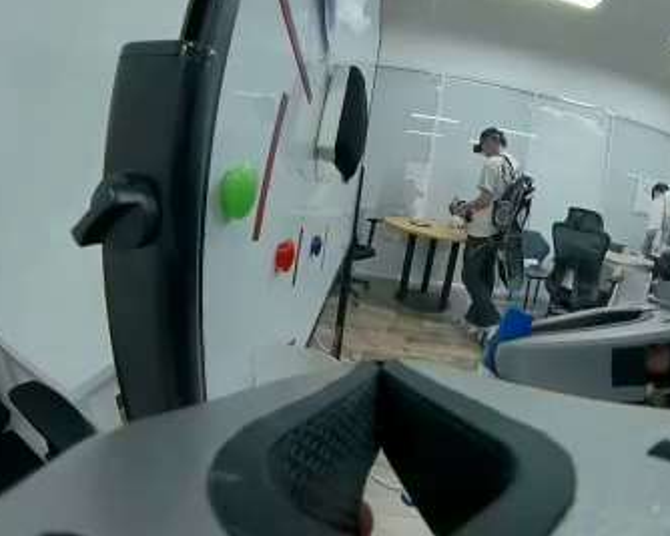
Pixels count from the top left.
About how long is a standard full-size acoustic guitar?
About one metre
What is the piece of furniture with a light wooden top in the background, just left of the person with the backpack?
It is a table with a rounded wooden top and dark legs.
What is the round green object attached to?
The round green object is attached to the whiteboard.
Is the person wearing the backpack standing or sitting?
The person wearing the backpack is standing.
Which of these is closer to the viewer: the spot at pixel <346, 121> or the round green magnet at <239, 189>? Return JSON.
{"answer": "round green magnet at <239, 189>"}
